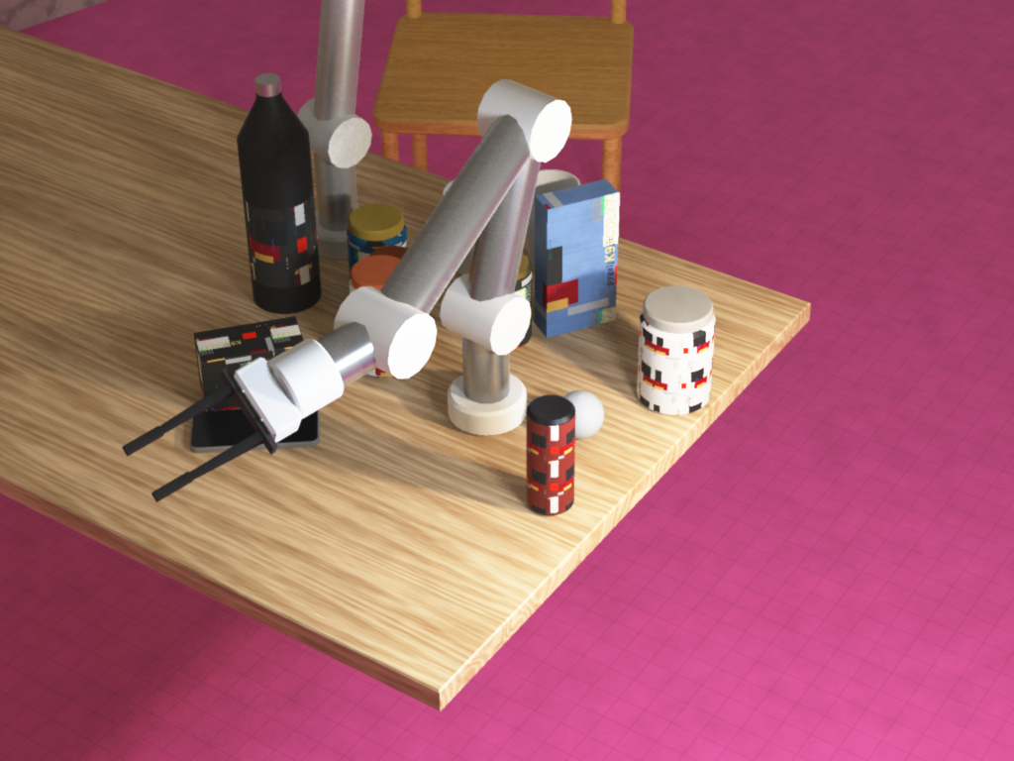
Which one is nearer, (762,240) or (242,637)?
(242,637)

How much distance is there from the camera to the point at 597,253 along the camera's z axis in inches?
93.02

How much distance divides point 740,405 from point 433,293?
151.0cm

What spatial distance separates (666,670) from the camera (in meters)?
2.862

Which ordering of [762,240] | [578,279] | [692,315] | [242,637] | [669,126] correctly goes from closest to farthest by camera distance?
[692,315] → [578,279] → [242,637] → [762,240] → [669,126]

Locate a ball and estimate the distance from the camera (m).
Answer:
[586, 413], 2.207 m

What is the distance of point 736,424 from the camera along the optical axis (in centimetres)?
333.6

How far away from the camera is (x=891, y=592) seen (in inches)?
117.88

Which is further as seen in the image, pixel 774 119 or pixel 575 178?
pixel 774 119

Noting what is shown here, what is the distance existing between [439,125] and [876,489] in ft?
3.133

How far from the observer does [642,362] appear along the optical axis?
7.402ft

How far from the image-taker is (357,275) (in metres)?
2.276

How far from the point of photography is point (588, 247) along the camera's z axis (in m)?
2.352

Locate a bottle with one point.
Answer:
(278, 203)

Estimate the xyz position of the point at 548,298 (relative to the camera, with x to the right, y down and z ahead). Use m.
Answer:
(0.051, -0.101, 2.370)

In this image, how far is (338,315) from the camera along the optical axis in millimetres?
1928

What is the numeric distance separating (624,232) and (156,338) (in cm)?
159.3

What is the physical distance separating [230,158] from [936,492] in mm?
1286

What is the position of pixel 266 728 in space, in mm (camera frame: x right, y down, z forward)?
(-346, 501, 2774)
